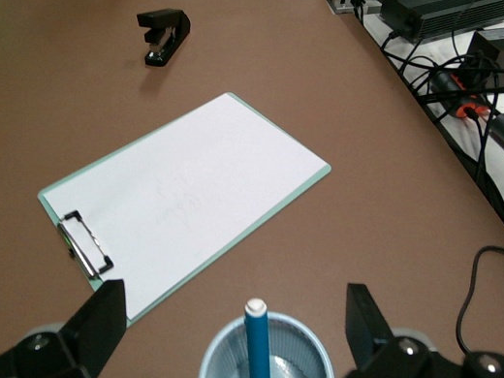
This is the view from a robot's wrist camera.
[request] How far away along the pointing direction is the blue marker at <257, 344> from the gripper fingertips? Round it.
[reply] roughly 8 cm
[request] To aim straight at the blue marker at <257, 344>, how far up or down in the tool frame should the gripper travel? Round it.
[reply] down by 8 cm
